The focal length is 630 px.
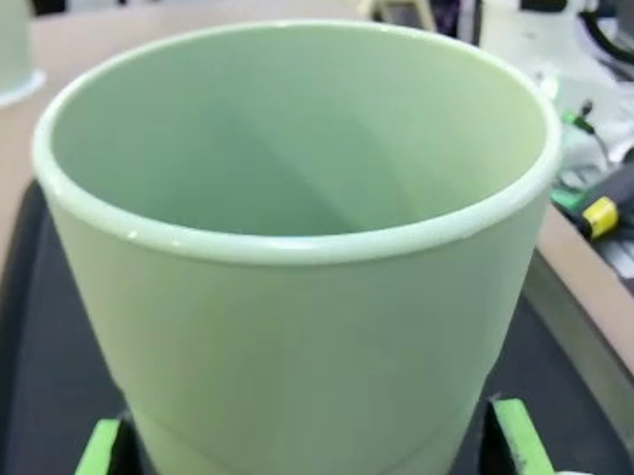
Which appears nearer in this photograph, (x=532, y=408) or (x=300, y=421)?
(x=300, y=421)

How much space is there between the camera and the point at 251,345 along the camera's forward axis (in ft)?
0.262

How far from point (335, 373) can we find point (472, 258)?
24 mm

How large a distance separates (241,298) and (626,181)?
0.609m

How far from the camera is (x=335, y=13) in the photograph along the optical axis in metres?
0.691

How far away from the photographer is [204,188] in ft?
0.451

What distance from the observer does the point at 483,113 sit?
0.394 feet

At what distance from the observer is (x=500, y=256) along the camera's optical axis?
8.6 centimetres

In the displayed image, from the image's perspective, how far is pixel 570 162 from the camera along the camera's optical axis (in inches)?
26.50

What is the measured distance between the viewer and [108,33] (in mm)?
641

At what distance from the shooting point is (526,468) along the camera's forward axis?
112mm

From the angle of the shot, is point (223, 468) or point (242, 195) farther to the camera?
point (242, 195)

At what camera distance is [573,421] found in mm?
237

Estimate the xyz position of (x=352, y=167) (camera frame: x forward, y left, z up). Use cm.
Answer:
(14.4, -0.8, 1.6)

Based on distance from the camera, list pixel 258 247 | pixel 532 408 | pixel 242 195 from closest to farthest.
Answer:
pixel 258 247 < pixel 242 195 < pixel 532 408

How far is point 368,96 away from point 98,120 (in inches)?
2.29

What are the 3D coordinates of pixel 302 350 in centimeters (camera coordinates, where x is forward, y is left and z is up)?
(8.0, 0.2, -1.4)

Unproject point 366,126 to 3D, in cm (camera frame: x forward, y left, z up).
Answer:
(13.9, -1.1, 2.4)

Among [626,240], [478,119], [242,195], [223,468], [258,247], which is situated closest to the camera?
[258,247]

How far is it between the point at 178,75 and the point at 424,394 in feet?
0.253

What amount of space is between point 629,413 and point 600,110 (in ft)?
1.899

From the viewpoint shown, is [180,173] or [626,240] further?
[626,240]
